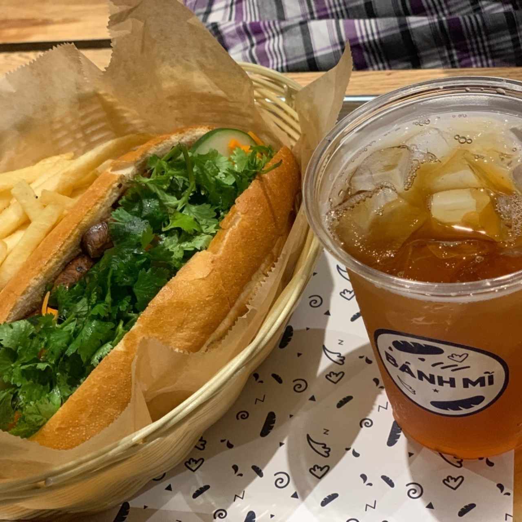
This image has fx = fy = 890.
Weighing the ice cube @ column 378, row 224 against the cucumber slice @ column 221, row 141 for camera distance, the nearer is the ice cube.
The estimated length of the ice cube @ column 378, row 224 is 34 mm.
The estimate for the length of the cup logo @ column 441, row 373 is 51 mm.
The ice cube @ column 378, row 224 is roughly 24 mm across.
The french fry @ column 97, row 159 measures 10 mm across.
